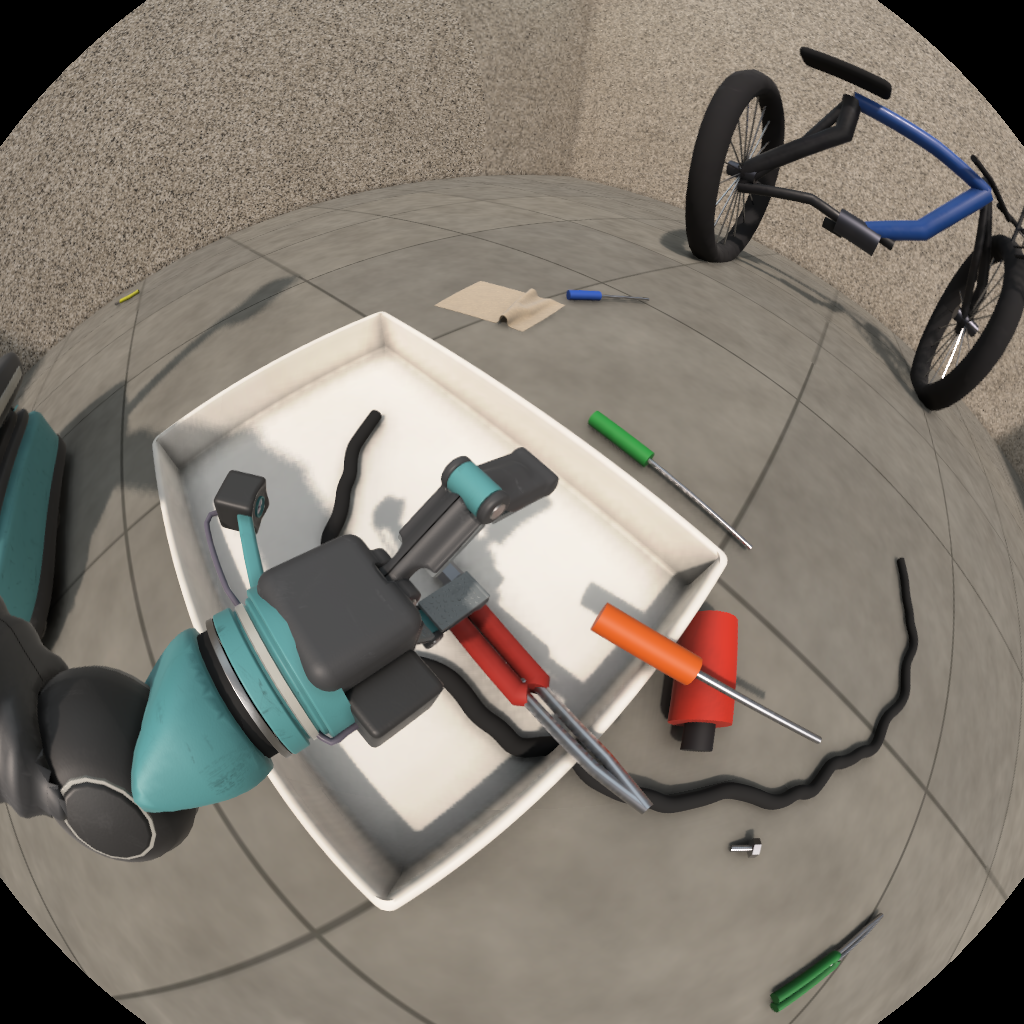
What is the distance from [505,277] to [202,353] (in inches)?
26.96

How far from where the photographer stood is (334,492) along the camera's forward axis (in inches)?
14.68

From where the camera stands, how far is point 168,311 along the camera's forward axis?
71.6cm

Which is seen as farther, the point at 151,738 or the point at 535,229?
the point at 535,229

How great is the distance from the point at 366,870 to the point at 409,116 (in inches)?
122.20

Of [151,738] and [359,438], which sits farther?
[359,438]

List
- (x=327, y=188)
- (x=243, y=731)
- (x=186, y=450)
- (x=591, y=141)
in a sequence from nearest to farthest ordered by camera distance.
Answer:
(x=243, y=731), (x=186, y=450), (x=327, y=188), (x=591, y=141)

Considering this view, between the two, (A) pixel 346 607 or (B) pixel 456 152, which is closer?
(A) pixel 346 607

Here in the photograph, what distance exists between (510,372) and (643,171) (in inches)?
129.87

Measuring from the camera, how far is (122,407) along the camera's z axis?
462mm

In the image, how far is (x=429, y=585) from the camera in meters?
0.325

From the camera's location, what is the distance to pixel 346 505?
35.1cm

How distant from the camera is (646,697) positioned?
11.38 inches

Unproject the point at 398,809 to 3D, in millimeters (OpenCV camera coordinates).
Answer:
(-86, 225, 216)

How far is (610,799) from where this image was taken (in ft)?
0.781

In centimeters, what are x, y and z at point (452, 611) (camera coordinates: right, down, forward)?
(-3.7, 6.3, 23.1)

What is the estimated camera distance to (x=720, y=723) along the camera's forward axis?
23.6 cm

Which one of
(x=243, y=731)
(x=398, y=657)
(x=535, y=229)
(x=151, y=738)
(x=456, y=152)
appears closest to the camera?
(x=151, y=738)

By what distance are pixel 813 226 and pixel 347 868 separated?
11.315 feet

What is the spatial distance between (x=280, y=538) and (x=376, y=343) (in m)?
0.334

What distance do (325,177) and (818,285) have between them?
308.1cm

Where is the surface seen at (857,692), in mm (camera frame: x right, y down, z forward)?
(410, 214, 279)

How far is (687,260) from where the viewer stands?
105.1cm
